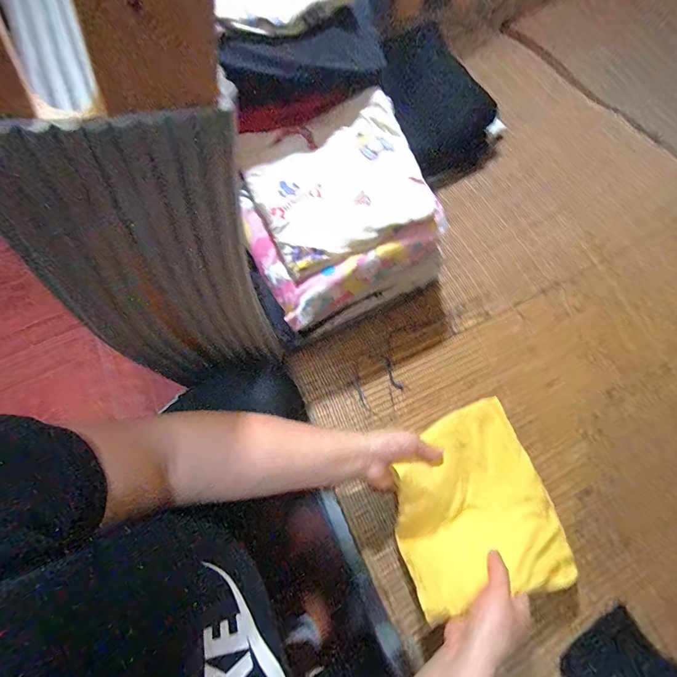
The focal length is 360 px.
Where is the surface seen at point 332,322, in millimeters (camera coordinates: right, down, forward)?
(-8, -22, 511)

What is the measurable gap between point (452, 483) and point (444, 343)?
0.209 meters

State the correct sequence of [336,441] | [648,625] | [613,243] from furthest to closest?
[613,243] → [648,625] → [336,441]

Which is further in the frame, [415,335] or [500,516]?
[415,335]

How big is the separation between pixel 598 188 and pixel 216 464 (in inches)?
29.17

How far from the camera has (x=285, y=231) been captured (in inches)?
16.97

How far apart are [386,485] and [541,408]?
278mm

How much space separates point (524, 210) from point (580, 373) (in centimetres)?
29.6

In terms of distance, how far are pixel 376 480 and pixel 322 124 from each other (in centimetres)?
44.8

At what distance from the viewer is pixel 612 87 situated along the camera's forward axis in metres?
0.879

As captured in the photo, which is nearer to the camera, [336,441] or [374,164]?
[336,441]

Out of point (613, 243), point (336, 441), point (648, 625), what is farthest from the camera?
point (613, 243)

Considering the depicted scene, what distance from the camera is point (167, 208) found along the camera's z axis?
9.21 inches

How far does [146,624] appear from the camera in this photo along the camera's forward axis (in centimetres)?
26.2

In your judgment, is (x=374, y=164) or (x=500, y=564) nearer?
(x=500, y=564)

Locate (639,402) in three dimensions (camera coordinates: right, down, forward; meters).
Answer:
(0.435, 0.092, 0.524)

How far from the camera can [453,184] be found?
657 millimetres

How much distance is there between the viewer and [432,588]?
0.392m

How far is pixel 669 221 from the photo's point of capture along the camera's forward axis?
1.908 ft

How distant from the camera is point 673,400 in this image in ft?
1.712

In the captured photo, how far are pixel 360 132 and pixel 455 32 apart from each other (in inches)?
20.91

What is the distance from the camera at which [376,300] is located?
52.5 centimetres

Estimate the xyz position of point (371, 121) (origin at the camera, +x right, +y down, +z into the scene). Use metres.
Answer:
(0.042, -0.276, 0.462)
